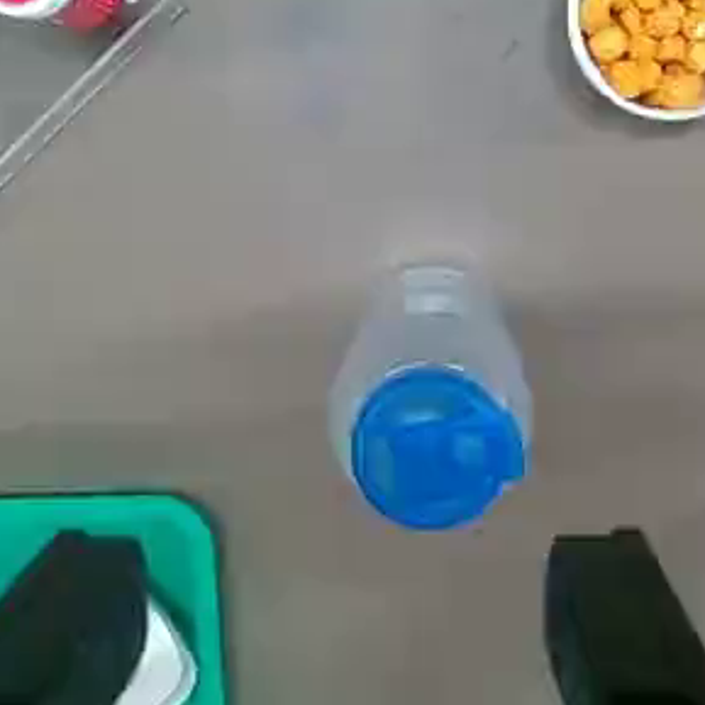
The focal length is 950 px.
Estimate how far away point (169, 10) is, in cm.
58.6
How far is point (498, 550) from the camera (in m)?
0.62
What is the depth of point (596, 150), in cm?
59.0
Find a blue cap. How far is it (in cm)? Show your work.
Location: (435, 447)
Edge pixels: (373, 392), (487, 505)
Size in pixels = sqrt((487 - 373)^2 + (505 - 392)^2) = 161 px
Real size: about 6.2 cm
Depth = focal length * real size / size in pixels = 950 * 6.2 / 161 = 36.6 cm
